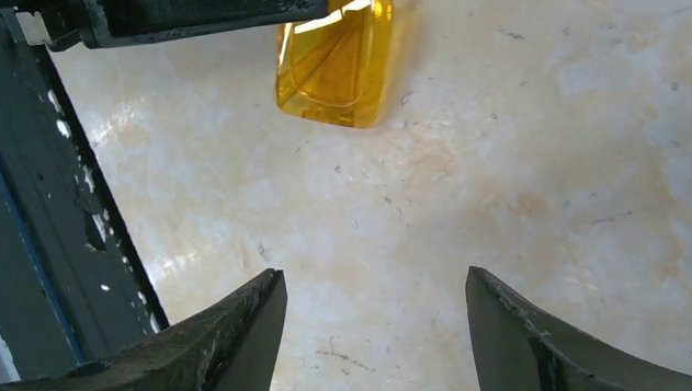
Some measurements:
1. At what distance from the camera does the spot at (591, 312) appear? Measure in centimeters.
Along the camera's viewing axis, the spot at (591, 312) is 19.4 centimeters out.
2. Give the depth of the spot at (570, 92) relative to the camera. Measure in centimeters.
From the lens, the spot at (570, 92) is about 18.8 centimeters away.
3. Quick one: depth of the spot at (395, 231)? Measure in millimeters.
The spot at (395, 231) sits 223 millimeters from the camera.
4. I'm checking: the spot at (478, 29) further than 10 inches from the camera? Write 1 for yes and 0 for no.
0
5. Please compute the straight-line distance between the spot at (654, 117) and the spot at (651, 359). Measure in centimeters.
The spot at (654, 117) and the spot at (651, 359) sit about 10.1 centimeters from each other.
